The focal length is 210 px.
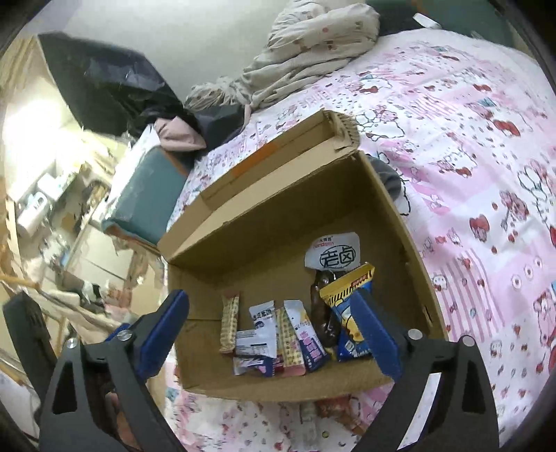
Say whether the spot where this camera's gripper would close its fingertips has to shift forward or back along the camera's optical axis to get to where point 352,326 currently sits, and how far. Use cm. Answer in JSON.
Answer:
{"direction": "forward", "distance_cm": 4.4}

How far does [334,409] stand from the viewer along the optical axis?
172 mm

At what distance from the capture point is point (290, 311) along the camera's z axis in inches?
9.11

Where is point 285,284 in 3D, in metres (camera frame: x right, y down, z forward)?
(0.021, 0.071, 0.280)

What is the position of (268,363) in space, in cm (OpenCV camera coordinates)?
(0.0, 16.5, 23.1)

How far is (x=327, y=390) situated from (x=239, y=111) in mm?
1000

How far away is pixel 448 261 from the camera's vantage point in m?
0.17

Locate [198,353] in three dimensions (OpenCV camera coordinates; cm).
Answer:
(-9.5, 16.6, 24.6)

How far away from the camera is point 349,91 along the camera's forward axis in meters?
0.47

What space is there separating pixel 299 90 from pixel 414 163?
0.63 m

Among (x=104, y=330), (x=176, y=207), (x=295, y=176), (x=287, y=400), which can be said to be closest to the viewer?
(x=287, y=400)

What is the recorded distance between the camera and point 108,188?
2.39 metres

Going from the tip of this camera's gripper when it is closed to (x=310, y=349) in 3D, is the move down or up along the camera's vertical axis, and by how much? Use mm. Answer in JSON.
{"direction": "down", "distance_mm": 93}

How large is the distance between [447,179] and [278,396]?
0.32 meters

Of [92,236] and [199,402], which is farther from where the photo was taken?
[92,236]

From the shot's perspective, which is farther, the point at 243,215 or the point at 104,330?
the point at 104,330

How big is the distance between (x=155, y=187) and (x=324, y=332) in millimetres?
705

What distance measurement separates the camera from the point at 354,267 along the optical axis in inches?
9.09

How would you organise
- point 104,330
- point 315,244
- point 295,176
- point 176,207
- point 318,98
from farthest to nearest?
point 104,330, point 176,207, point 318,98, point 315,244, point 295,176

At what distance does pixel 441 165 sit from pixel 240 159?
1.742 feet

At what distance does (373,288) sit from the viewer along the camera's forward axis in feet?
0.70

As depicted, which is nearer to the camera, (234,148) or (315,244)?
(315,244)

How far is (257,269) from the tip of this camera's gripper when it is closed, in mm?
187

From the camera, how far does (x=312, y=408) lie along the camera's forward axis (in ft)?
0.59

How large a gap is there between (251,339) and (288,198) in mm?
181

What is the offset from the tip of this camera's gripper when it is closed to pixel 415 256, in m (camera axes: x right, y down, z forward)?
(0.100, -0.019, -0.007)

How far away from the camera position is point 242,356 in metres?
0.27
